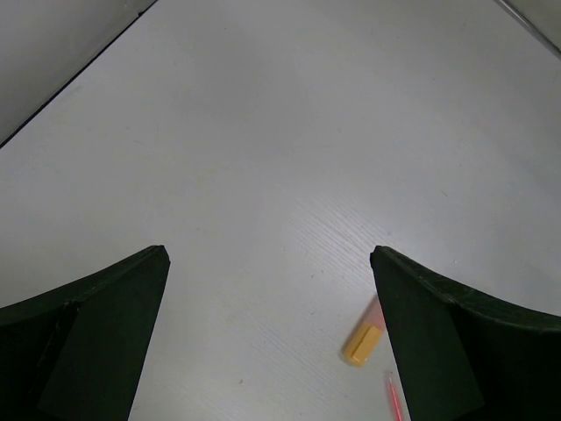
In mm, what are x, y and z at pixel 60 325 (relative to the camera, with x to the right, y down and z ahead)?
(-51, 26, 79)

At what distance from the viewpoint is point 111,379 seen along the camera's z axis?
10.2cm

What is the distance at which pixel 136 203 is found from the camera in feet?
1.13

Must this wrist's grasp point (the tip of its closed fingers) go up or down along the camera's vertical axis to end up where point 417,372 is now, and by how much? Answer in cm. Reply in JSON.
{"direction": "down", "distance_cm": 3.2}

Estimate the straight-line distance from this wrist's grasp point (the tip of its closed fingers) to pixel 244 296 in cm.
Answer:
21.5

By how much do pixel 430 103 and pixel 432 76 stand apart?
0.123ft

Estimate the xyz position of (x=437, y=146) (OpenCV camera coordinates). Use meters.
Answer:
(0.190, -0.085, 0.417)

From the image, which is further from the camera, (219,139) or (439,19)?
(439,19)

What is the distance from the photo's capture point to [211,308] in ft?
1.13

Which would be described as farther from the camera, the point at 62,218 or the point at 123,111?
the point at 123,111

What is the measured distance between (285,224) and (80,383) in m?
0.29

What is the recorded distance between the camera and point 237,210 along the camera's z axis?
36.2 cm

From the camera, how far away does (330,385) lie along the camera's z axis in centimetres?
35.4

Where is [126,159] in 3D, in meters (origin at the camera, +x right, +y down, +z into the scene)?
(-0.160, -0.057, 0.348)

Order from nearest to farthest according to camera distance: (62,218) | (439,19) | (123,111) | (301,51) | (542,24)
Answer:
(62,218)
(123,111)
(301,51)
(439,19)
(542,24)

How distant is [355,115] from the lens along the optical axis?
40.2 cm

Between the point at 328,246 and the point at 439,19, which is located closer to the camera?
the point at 328,246

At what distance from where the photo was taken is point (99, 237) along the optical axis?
333 millimetres

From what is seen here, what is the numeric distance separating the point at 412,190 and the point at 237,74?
24.1 centimetres

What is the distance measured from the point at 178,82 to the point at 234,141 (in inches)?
3.49

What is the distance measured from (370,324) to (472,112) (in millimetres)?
296

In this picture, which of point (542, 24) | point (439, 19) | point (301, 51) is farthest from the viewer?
point (542, 24)

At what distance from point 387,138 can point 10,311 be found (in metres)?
0.40

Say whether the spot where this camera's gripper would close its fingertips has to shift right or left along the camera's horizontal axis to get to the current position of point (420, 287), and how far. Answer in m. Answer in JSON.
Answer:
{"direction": "right", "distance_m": 0.047}

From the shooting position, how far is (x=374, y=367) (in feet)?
1.20

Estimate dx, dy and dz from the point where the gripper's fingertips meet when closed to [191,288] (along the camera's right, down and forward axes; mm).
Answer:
(-85, 57, 193)

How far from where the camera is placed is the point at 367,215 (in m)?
0.39
